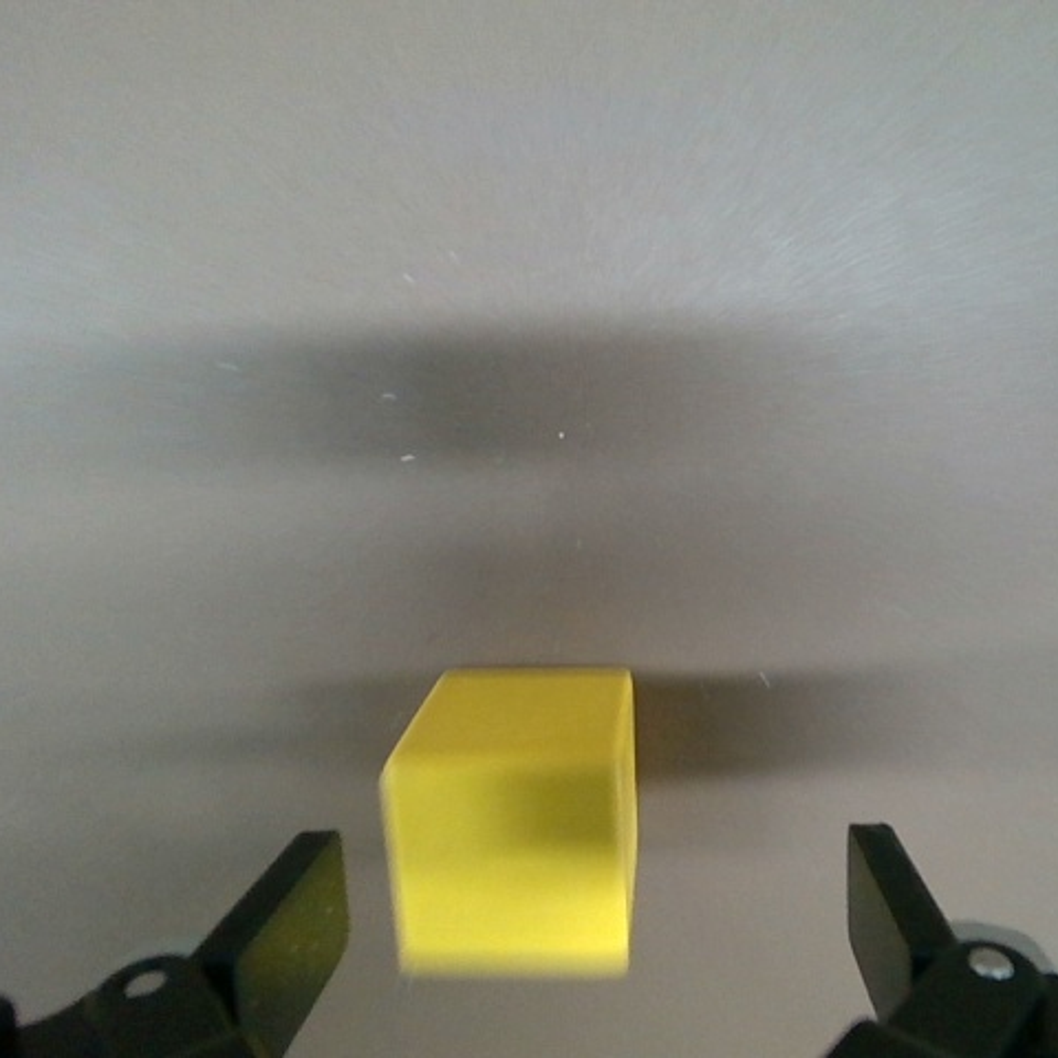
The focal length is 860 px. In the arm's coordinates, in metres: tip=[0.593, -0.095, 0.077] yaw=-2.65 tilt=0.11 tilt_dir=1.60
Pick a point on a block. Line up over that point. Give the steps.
Block: pixel (512, 821)
Spot straight below the gripper: (605, 799)
Gap right in the image ≈ -0.020 m
Gap up in the image ≈ -0.004 m
Image right, in the arm's axes = (cos(yaw), sin(yaw)) = (cos(-2.65), sin(-2.65)) = (-0.882, -0.472)
Image up, in the arm's axes = (-sin(yaw), cos(yaw)) = (0.472, -0.882)
Move = gap right × image right + gap up × image up = -0.020 × (-0.882, -0.472) + (-0.004) × (0.472, -0.882) = (0.016, 0.013) m
Goal = tip + move = (0.593, -0.095) + (0.016, 0.013) = (0.609, -0.082) m
Distance to move = √(0.016² + 0.013²) = 0.021 m
Lined up before the move (within 0.02 m)? 0.021 ≥ 0.02, so no
